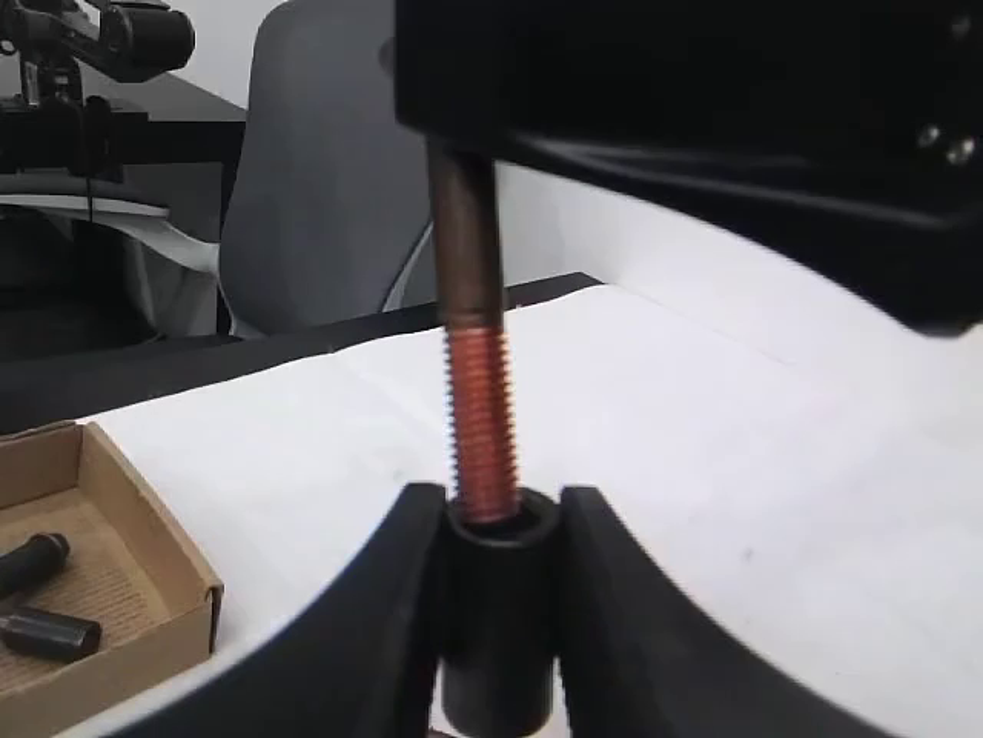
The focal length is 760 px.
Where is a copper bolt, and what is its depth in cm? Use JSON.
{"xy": [478, 383], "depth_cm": 10.0}
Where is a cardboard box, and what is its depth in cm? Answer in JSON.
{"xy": [146, 540], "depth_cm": 37.3}
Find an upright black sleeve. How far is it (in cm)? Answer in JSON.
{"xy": [499, 632], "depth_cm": 10.1}
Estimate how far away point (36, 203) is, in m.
1.038
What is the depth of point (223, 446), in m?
0.481
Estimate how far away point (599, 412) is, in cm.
60.2
